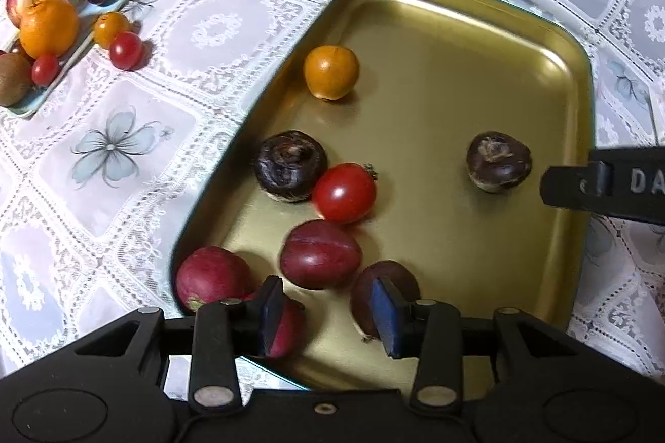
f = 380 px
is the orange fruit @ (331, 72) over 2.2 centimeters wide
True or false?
true
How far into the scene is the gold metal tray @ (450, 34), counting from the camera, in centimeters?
The gold metal tray @ (450, 34) sits about 28.3 centimeters away.
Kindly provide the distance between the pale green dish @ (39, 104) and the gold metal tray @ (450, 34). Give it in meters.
Approximately 0.384 meters.
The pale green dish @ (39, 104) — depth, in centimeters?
About 28.0 centimeters.
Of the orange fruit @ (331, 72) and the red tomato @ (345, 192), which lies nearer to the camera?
Should be the red tomato.
